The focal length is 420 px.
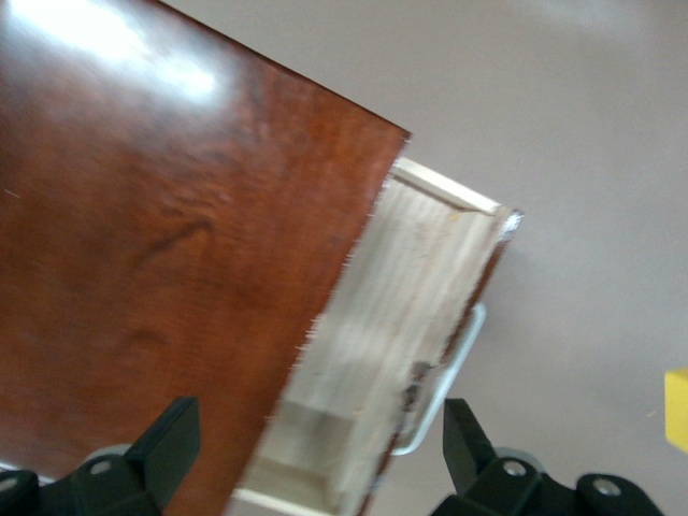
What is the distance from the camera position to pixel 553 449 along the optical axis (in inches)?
22.87

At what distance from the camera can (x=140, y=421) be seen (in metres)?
0.303

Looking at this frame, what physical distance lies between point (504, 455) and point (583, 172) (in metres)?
0.503

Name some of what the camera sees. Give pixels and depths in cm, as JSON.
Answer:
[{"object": "drawer", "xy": [403, 306], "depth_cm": 40.8}]

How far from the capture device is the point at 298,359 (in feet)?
0.996

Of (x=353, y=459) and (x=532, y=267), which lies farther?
(x=532, y=267)

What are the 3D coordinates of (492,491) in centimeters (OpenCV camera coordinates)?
(3.5, 5.4, 9.8)

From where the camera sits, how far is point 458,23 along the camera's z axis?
0.472 m

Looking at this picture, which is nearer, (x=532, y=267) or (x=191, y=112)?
(x=191, y=112)

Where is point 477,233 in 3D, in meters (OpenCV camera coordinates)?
(0.108, -0.024, 0.345)

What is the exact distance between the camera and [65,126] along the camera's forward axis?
265 millimetres

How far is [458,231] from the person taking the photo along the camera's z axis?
0.372m

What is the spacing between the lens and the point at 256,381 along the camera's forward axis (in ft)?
0.999

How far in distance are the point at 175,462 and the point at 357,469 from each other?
292 mm

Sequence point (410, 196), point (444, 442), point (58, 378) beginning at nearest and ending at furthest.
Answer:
point (444, 442)
point (58, 378)
point (410, 196)

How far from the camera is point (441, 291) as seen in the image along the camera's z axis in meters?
0.365

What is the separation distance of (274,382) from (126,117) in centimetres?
20.6

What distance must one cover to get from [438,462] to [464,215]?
37.5 cm
